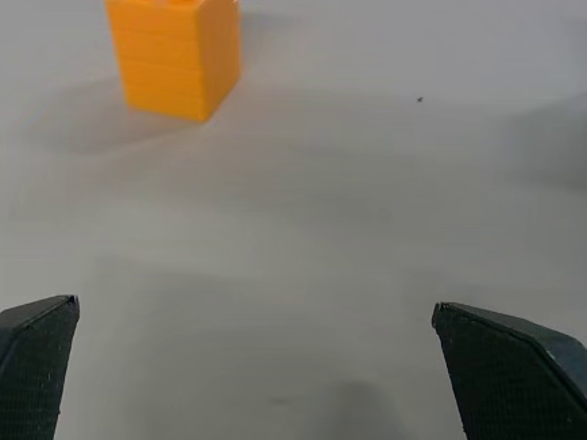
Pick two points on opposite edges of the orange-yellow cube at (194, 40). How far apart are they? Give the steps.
True size ≈ 4.4 cm
Edge pixels: (112, 40), (240, 40)
Apparent size = 240 - 112 = 128 px
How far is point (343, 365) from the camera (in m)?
0.115
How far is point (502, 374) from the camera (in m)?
0.078
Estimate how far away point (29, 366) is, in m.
0.075
